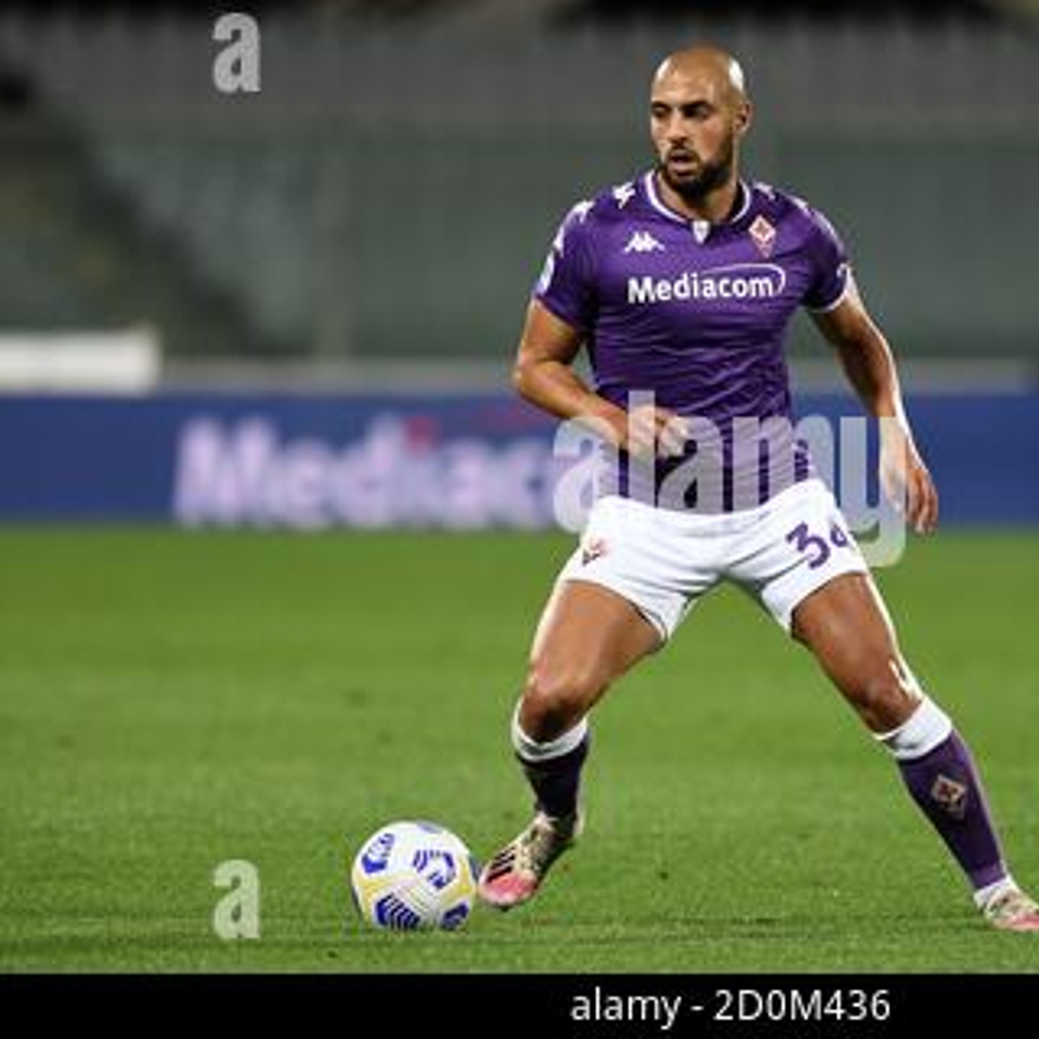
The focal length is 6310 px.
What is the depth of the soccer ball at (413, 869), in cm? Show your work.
Opposite edges: (350, 875), (477, 875)
Actual span ≈ 34.2 cm
Span in the image = 477 - 350 = 127 px
Distance = focal length × actual span / span in the image = 6310 × 34.2 / 127 = 1699.2 cm
